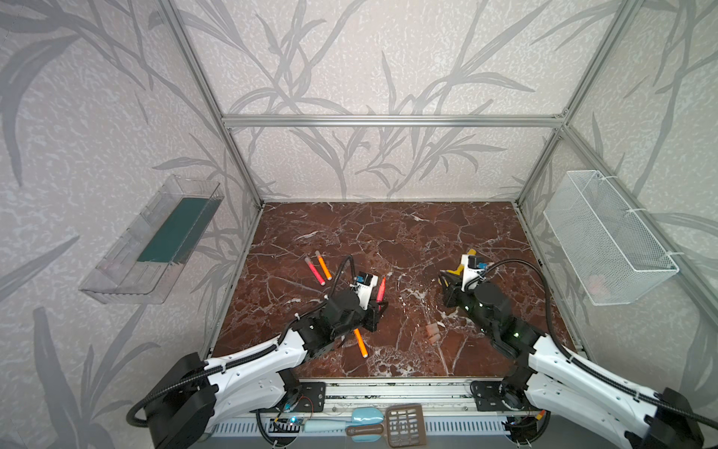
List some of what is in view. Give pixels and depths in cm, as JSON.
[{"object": "clear pen cap pair", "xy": [432, 329], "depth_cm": 87.1}, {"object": "orange pen beside red", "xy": [318, 254], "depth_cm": 105.3}, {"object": "green circuit board", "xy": [293, 423], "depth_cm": 71.4}, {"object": "white wire mesh basket", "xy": [617, 262], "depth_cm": 63.5}, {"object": "clear pen cap pair", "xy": [430, 330], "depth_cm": 87.0}, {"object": "brown slotted spatula", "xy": [404, 426], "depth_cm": 71.5}]
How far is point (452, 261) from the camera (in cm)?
104.4
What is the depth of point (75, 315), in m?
0.523
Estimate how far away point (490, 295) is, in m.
0.584
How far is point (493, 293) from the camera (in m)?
0.587
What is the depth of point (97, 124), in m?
0.560
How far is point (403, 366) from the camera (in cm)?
80.7
